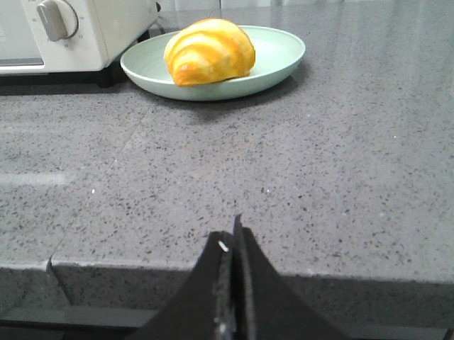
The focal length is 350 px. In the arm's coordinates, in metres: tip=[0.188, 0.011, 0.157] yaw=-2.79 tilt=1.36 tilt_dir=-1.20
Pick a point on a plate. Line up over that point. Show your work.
Plate: at (277, 59)
Where the gripper would land: below the picture
Offset right in the picture ≈ 0.052 m
Offset up in the picture ≈ 0.317 m
Picture right, in the arm's axes = (cos(yaw), sin(yaw)) = (cos(-2.79), sin(-2.79)) = (-0.939, -0.344)
Picture up, in the arm's axes = (-sin(yaw), cos(yaw)) = (0.344, -0.939)
Move = offset right · picture right + offset up · picture up = 0.052 · (-0.939, -0.344) + 0.317 · (0.344, -0.939) = (0.060, -0.316) m
Target = tip + move = (0.188, 0.011) + (0.060, -0.316) = (0.248, -0.305) m
Distance to move = √(0.060² + (-0.316)²) = 0.322 m
Lined up before the move (within 0.02 m)? 0.322 ≥ 0.02, so no
